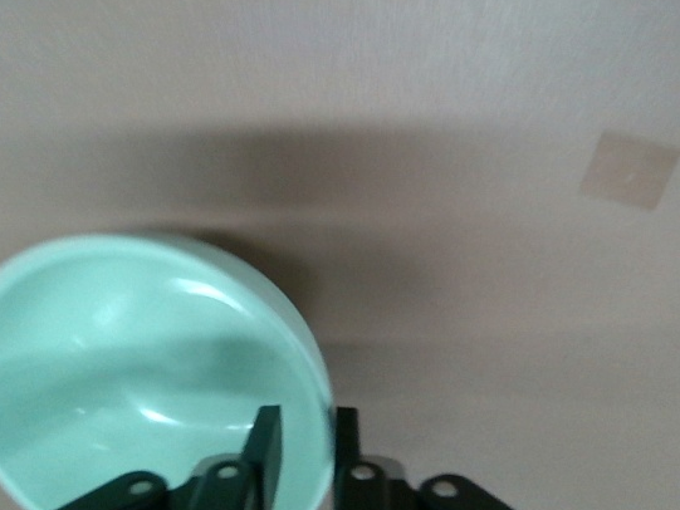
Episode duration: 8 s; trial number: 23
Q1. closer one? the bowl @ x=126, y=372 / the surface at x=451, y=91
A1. The surface at x=451, y=91

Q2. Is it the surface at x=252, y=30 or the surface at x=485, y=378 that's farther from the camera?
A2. The surface at x=485, y=378

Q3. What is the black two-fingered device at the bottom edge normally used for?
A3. It is a gripper used for grasping and holding objects.

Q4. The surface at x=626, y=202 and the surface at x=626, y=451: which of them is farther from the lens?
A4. The surface at x=626, y=451

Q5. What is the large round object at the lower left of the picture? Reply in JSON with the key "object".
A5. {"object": "bowl"}

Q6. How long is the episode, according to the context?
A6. 8 s

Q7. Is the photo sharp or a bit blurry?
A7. The photo is a bit blurry, with soft detail across the surface.

